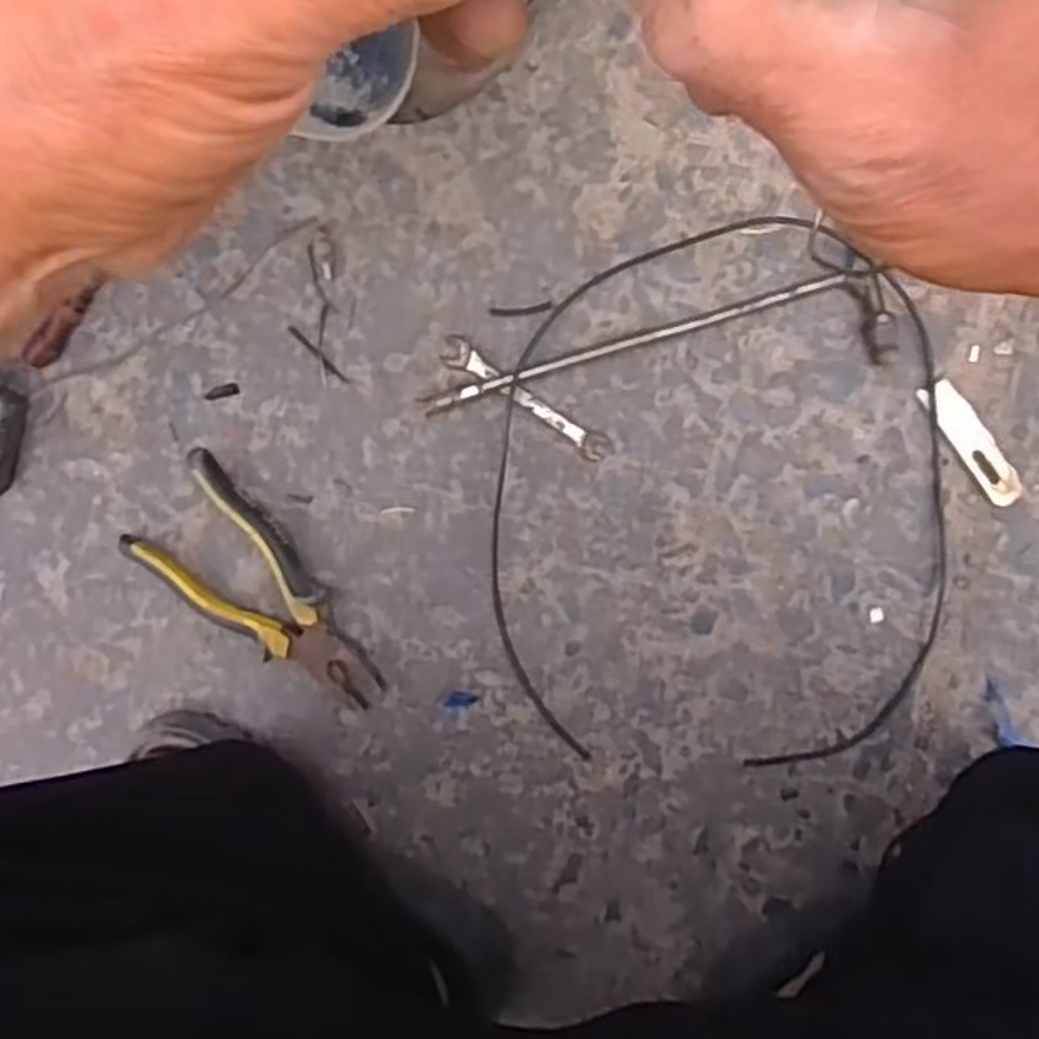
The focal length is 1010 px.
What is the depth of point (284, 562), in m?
0.642
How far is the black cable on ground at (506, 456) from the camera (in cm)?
61.5
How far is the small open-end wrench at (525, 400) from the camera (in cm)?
62.6
